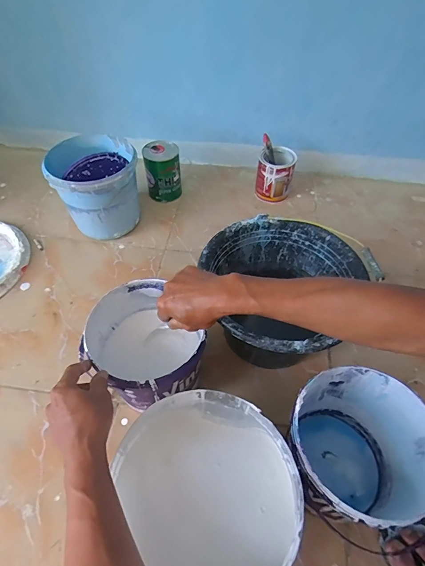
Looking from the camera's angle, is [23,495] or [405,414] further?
[23,495]

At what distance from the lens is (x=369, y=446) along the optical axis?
0.58 meters

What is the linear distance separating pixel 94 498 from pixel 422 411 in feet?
1.38

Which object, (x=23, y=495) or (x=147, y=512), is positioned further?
(x=23, y=495)

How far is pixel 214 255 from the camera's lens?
25.24 inches

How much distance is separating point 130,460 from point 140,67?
1.00 meters

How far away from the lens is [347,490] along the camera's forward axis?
0.55m

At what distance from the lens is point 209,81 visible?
0.97 metres

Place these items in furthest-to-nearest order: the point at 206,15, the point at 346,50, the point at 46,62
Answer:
the point at 46,62 > the point at 206,15 > the point at 346,50

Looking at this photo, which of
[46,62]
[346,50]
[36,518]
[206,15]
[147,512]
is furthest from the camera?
[46,62]

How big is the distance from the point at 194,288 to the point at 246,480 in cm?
28.2

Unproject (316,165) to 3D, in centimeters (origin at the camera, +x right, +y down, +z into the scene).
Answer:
(32.7, -37.1, 105.4)

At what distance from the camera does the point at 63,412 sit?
0.38 metres

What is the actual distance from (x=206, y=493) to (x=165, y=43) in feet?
3.46

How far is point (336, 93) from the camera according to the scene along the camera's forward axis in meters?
0.86

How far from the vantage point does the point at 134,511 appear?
0.45 metres

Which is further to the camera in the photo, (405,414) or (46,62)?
(46,62)

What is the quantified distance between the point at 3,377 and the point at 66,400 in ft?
1.21

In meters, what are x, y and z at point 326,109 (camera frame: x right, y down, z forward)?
(0.315, -0.476, 0.921)

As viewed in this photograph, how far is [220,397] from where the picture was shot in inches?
18.78

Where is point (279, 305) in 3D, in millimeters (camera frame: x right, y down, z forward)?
(78, 27, 389)

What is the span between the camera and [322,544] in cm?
50.3

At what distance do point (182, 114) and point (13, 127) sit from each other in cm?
55.8
